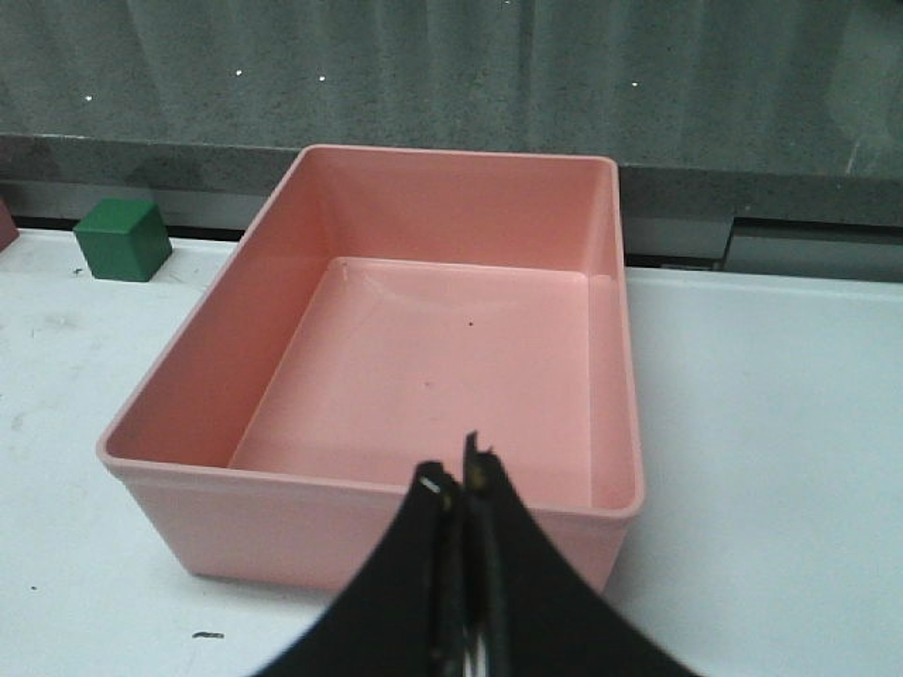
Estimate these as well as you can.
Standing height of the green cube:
5 cm
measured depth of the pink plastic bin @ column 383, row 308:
54 cm
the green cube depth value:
56 cm
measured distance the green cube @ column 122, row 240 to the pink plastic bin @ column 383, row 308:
22 cm
